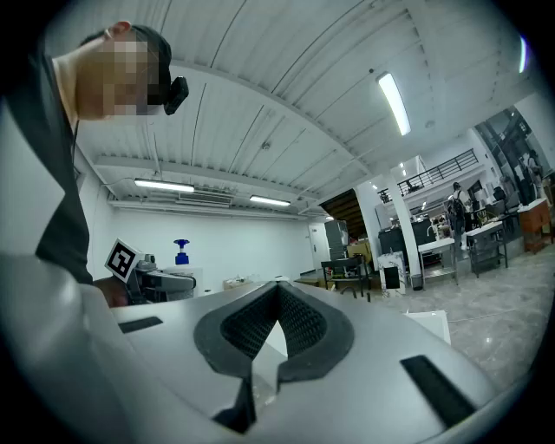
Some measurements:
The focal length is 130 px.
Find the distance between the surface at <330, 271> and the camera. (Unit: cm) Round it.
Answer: 393 centimetres
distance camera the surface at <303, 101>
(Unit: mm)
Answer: 1346 millimetres
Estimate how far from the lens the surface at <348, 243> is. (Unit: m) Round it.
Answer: 3.66 metres
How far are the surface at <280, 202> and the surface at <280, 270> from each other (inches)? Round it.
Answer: 95 inches
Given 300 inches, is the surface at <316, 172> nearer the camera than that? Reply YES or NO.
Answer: YES
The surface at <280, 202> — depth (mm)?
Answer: 3528 millimetres
